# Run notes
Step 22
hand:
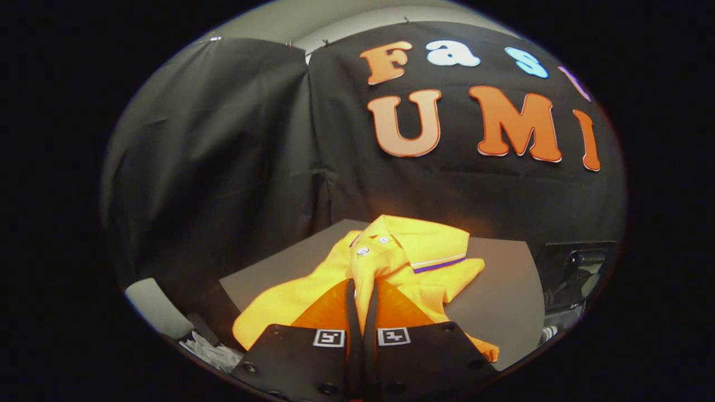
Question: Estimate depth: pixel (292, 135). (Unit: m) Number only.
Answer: 0.753

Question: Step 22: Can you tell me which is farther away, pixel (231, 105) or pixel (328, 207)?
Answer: pixel (328, 207)

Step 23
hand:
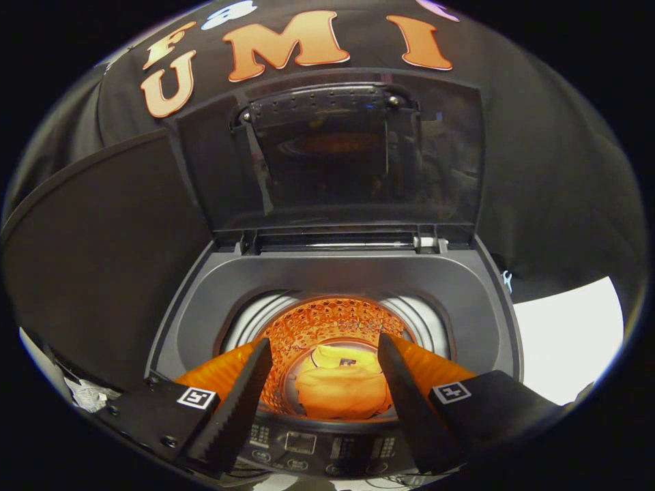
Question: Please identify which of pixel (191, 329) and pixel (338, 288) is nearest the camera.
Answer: pixel (191, 329)

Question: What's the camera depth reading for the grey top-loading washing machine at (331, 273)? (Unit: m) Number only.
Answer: 0.248

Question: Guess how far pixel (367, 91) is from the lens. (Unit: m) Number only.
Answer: 0.162

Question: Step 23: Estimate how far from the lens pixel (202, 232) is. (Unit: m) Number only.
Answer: 0.277

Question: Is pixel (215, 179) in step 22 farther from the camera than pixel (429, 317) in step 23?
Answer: yes

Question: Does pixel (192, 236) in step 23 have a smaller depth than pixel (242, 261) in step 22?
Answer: yes

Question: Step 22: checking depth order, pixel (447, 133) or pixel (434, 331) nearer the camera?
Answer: pixel (434, 331)

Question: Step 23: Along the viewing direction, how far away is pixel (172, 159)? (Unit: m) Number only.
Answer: 0.219

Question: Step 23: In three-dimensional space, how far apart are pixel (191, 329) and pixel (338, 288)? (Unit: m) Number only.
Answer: 0.180

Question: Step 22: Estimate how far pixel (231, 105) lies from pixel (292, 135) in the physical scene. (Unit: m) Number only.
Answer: 0.354

